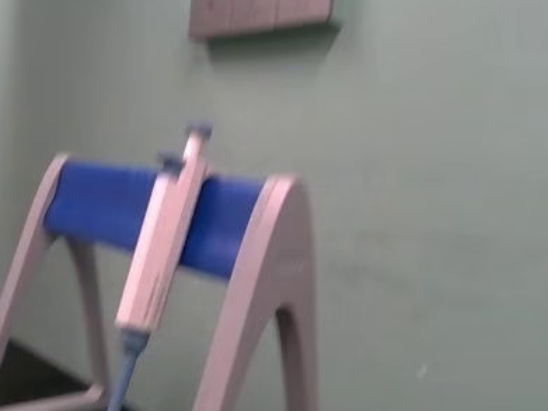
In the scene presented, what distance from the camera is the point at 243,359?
12.64 inches

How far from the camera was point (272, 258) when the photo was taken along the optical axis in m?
0.331

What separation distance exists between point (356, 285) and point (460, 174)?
19.2cm

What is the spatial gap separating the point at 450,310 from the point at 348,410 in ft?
0.660

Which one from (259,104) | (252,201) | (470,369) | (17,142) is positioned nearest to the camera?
(252,201)

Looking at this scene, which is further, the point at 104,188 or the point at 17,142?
the point at 17,142

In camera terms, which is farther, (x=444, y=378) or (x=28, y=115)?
(x=28, y=115)

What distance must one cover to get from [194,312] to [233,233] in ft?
1.940

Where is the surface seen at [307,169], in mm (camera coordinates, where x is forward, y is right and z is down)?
(796, 46, -50)

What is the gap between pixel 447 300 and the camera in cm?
67.4

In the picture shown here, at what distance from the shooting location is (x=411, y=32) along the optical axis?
2.341 ft

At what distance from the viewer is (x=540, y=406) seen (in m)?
0.610

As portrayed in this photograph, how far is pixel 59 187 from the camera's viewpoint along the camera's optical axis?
504 millimetres

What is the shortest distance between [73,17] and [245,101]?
0.527 metres

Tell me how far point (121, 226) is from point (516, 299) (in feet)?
1.459

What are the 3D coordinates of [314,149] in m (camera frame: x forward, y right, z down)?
(0.791, 0.055, -0.077)

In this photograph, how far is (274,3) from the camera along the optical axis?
799 millimetres

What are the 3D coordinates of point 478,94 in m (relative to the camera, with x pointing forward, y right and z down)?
(0.664, 0.231, -0.125)

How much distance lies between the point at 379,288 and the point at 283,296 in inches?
15.99

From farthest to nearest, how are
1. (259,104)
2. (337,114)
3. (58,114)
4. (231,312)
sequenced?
1. (58,114)
2. (259,104)
3. (337,114)
4. (231,312)

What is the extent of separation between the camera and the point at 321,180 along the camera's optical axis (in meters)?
0.783

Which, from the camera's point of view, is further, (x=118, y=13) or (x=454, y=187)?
(x=118, y=13)

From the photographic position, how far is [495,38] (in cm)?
65.6
